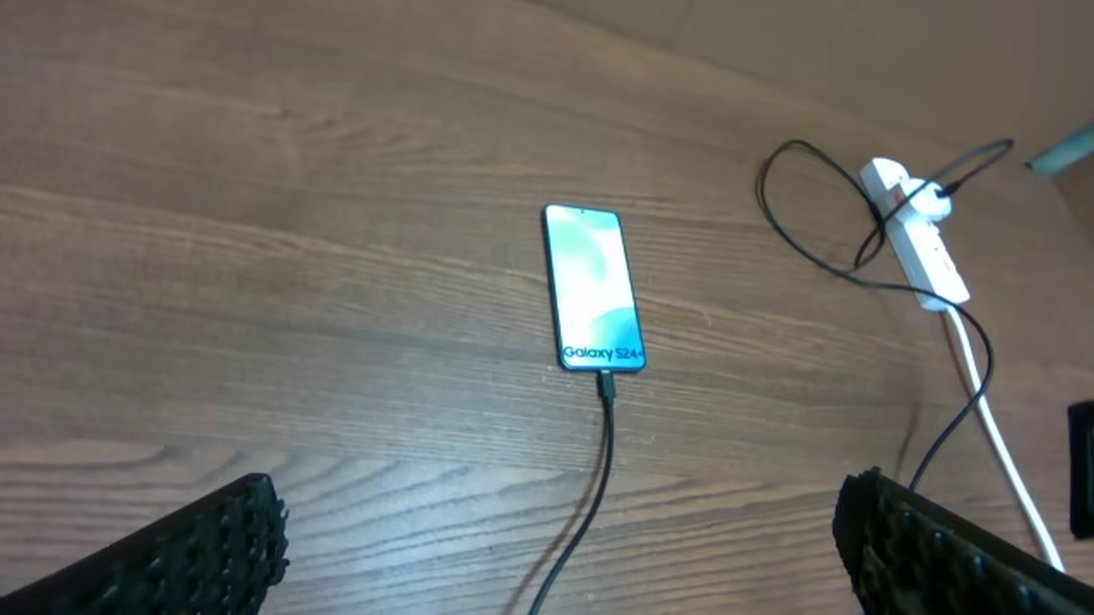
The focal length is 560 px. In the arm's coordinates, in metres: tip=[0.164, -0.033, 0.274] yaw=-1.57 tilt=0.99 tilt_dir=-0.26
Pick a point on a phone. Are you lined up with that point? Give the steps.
Phone: at (599, 327)
Going straight down, the gripper lands at: (369, 572)
Gap right in the picture ≈ 0.154 m
Gap up in the picture ≈ 0.188 m
Picture right, in the arm's axes = (cos(yaw), sin(yaw)) = (cos(-1.57), sin(-1.57)) = (0.001, -1.000)
Picture up, in the arm's axes = (-sin(yaw), cos(yaw)) = (1.000, 0.001)
Move = gap right × picture right + gap up × picture up = 0.154 × (0.001, -1.000) + 0.188 × (1.000, 0.001) = (0.188, -0.154) m
Target = tip + move = (0.164, -0.033) + (0.188, -0.154) = (0.352, -0.187) m
Length of the move = √(0.188² + (-0.154)²) = 0.243 m
Lined up (within 0.02 m)? 0.243 ≥ 0.02, so no
